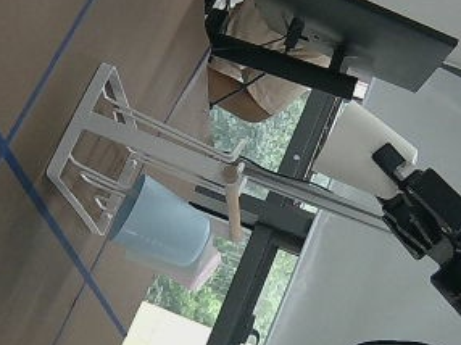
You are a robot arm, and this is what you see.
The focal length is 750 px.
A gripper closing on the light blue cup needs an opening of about 3.6 in.
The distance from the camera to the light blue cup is 28.6 in.
